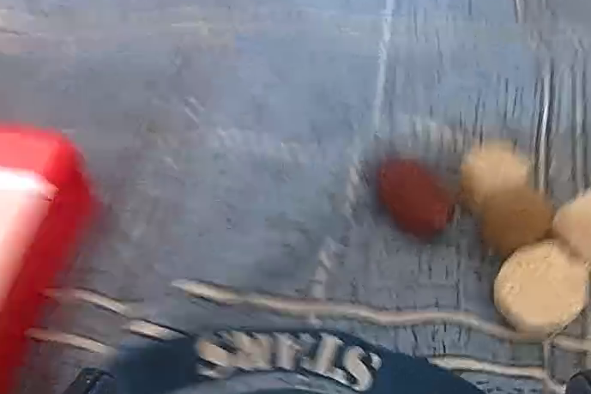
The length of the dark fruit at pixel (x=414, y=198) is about 2.8 centimeters.
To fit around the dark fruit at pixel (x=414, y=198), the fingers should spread 1.9 centimeters.
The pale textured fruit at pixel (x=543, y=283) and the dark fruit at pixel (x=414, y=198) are 4.5 centimeters apart.
